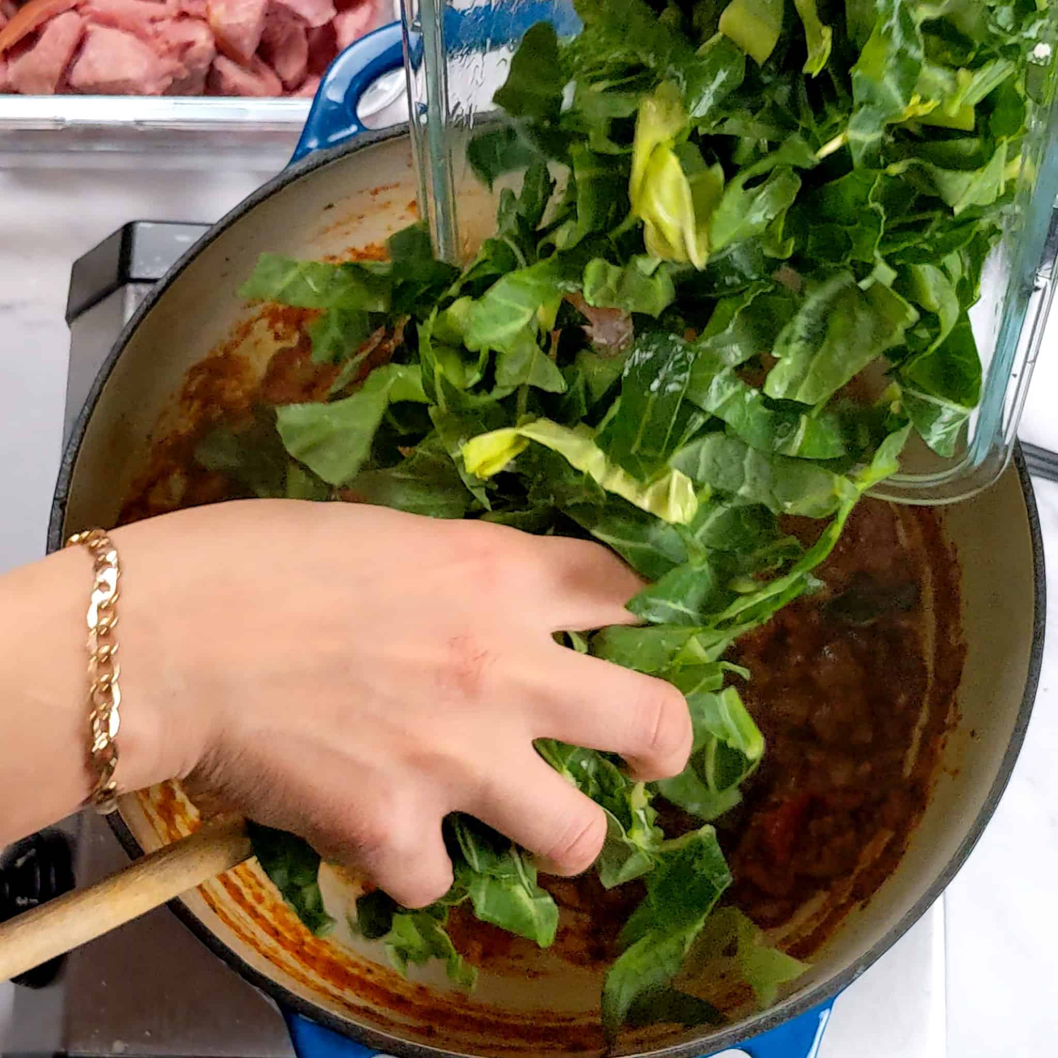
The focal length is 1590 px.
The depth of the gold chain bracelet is 33 cm.
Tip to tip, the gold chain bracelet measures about 6 cm.
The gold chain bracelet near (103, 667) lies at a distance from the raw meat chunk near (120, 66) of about 33 cm.
